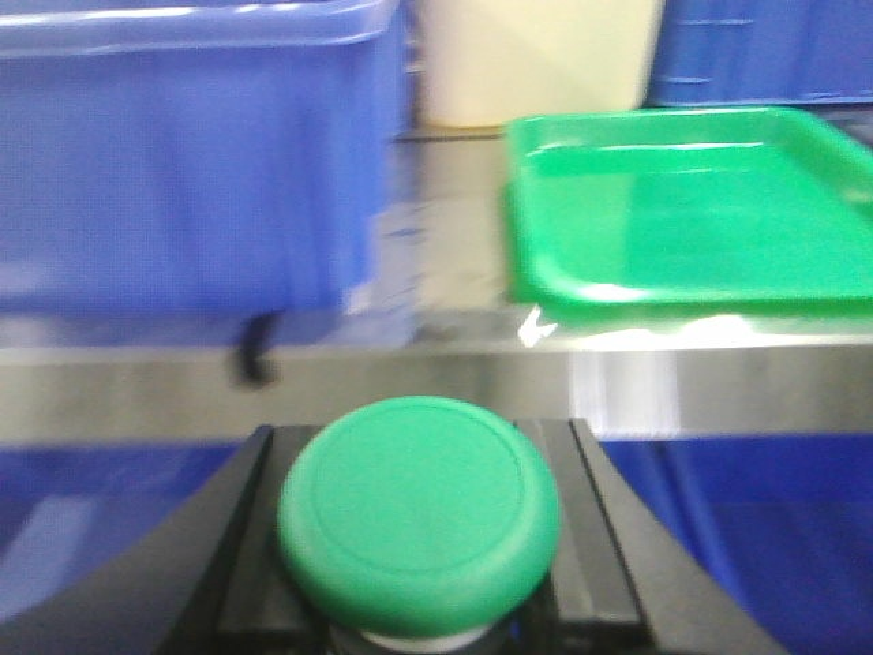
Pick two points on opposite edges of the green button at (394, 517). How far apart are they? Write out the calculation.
True size ≈ 3.5 cm
Opposite edges: (278, 517), (557, 517)
Size in pixels = 557 - 278 = 279 px
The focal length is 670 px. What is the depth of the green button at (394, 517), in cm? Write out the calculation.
Depth = focal length · true size / size in pixels = 670 · 3.5 / 279 = 8.4 cm
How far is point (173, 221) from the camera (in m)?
0.339
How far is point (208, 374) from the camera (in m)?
0.329
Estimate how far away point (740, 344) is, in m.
0.320
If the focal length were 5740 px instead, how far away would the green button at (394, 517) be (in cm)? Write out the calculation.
Depth = focal length · true size / size in pixels = 5740 · 3.5 / 279 = 72.0 cm
